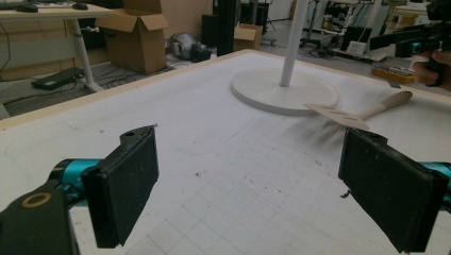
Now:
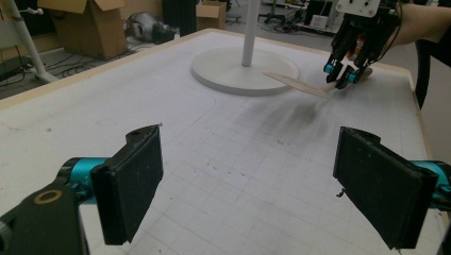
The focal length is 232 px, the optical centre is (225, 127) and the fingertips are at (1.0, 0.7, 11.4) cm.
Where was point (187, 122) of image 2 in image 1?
[226, 135]
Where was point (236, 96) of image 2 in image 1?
[274, 114]
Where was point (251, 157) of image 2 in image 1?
[288, 175]
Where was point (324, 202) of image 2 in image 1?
[367, 229]
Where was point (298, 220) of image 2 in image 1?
[337, 244]
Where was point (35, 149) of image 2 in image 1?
[89, 147]
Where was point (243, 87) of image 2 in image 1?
[280, 106]
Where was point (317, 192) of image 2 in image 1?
[358, 218]
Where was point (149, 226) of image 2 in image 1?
[187, 231]
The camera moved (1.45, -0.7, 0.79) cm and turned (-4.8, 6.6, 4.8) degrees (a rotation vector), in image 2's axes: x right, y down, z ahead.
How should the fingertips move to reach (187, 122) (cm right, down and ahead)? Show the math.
In image 1: (226, 135)
Lens distortion: small
Corrected for the turn = (226, 135) rotated by (4.8, -6.6, -4.8) degrees = (199, 117)
Shift in x = 199 - 187 = 12 px
Pixels from centre = 199 - 225 = -26 px
Depth = (focal length × move right - pixels from centre × move ahead) / shift = (232 × 1.45 - (-26) × 0.79) / 12 = (336.4 - (-20.54)) / 12 = 356.94 / 12 = 29.7 cm
Right of the camera = (x - centre x) × depth / focal length = (187 - 225) × 29.7 / 232 = -4.9 cm
Down from the camera = (y - centre y) × depth / focal length = (122 - 127) × 29.7 / 232 = -0.6 cm
Offset = (right, down, depth) - fingertips = (-4.9, -0.6, 29.7) - (1.0, 0.7, 11.4) = (-5.9, -1.3, 18.3) cm
Between the fingers? no
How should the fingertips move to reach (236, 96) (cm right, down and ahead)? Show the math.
In image 1: (274, 114)
Lens distortion: small
Corrected for the turn = (274, 114) rotated by (4.8, -6.6, -4.8) degrees = (245, 92)
Shift in x = 245 - 236 = 9 px, too small to triangulate
Depth ≈ 37.0 cm
Right of the camera = (x - centre x) × depth / focal length = (236 - 225) × 37.0 / 232 = 1.8 cm
Down from the camera = (y - centre y) × depth / focal length = (96 - 127) × 37.0 / 232 = -4.9 cm
Offset = (right, down, depth) - fingertips = (1.8, -4.9, 37.0) - (1.0, 0.7, 11.4) = (0.8, -5.6, 25.6) cm
Between the fingers? no
